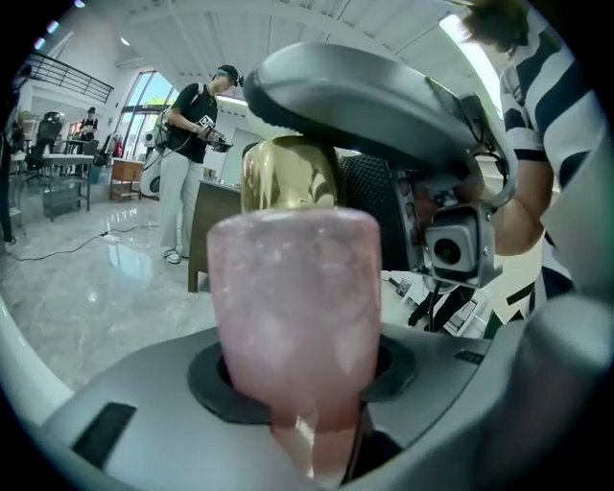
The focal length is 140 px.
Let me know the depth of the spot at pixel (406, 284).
Approx. 217.3 cm
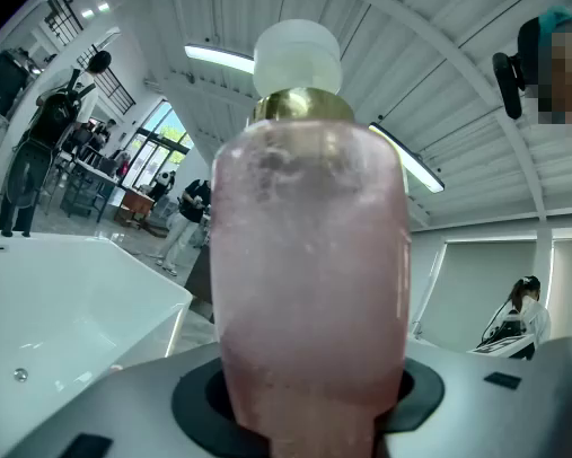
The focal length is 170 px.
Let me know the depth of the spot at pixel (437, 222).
Approx. 232.3 cm
